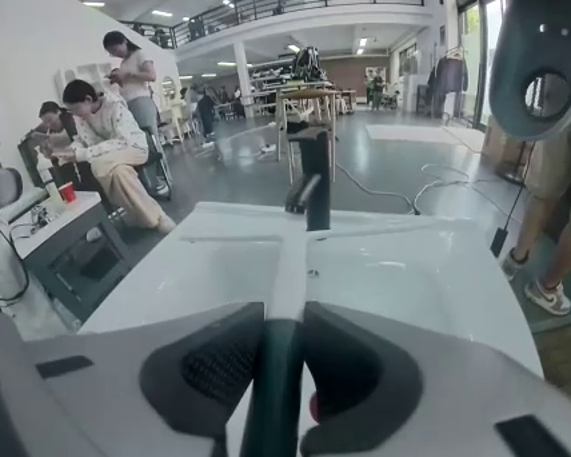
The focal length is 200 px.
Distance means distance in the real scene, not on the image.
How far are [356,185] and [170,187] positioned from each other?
1.543m

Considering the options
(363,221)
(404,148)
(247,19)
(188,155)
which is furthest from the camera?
(247,19)

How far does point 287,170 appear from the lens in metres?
1.803

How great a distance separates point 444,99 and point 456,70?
0.714 metres

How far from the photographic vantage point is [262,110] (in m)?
5.187

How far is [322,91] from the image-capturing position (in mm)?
1097

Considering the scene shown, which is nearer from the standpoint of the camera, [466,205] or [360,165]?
[466,205]

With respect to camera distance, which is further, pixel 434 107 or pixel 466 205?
pixel 434 107

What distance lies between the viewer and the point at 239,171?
1.966m

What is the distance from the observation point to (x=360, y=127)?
2.951 metres

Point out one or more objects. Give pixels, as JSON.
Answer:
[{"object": "dark handle", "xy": [270, 398]}, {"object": "white blade", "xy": [303, 243]}]

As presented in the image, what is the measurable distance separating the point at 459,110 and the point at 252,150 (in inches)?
162.37

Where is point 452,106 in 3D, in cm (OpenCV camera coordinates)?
(340.6, -239.4, 295.7)

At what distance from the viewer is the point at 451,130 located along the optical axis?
259.7 cm

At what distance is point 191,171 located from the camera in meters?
2.220

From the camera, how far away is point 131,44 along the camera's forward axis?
1011 millimetres

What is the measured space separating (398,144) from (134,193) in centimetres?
262.6

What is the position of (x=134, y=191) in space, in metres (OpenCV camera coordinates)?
(-0.874, -0.194, 1.009)
